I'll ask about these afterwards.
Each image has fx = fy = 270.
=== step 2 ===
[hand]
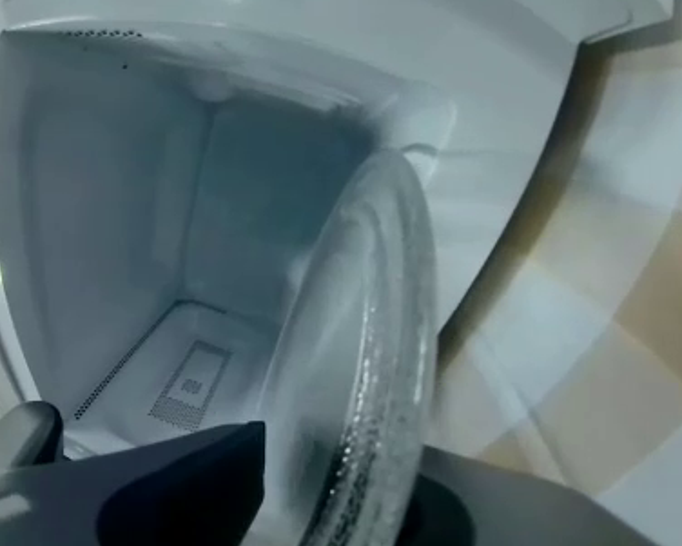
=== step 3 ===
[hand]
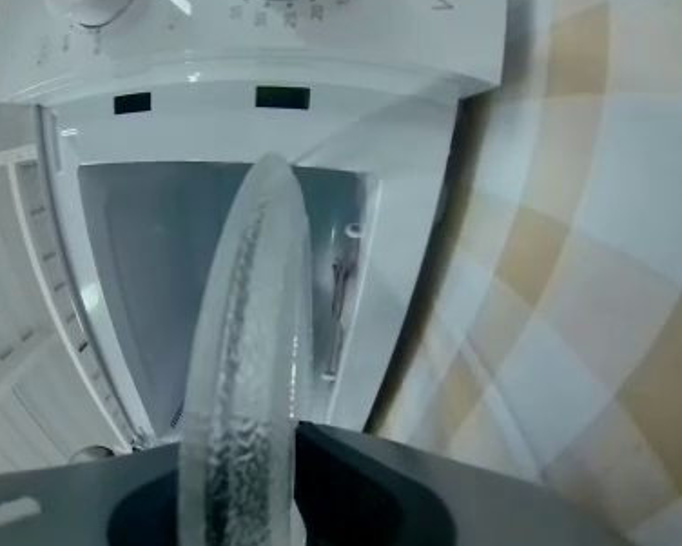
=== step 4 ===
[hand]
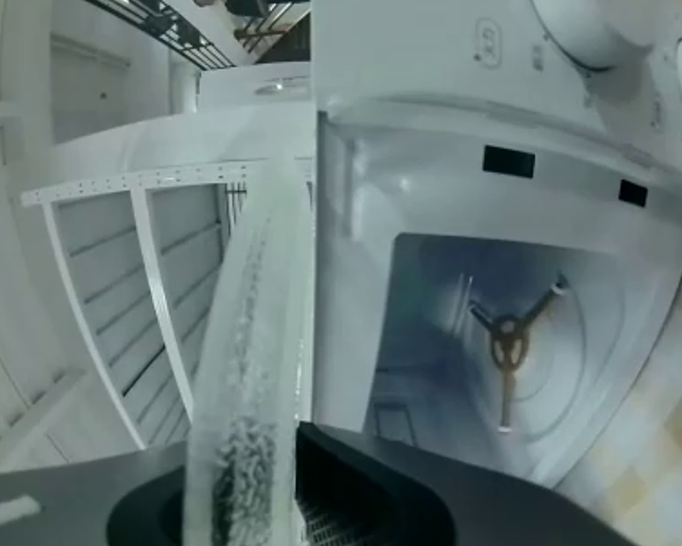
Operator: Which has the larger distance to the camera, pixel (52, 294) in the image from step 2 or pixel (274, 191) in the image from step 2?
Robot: pixel (274, 191) in the image from step 2
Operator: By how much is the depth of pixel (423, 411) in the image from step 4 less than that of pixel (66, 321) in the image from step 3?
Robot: 48.1 cm
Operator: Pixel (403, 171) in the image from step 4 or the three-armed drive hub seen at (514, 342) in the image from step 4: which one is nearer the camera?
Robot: pixel (403, 171) in the image from step 4
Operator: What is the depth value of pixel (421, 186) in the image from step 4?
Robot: about 10.3 cm
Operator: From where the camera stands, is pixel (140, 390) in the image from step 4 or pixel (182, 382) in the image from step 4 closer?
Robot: pixel (182, 382) in the image from step 4
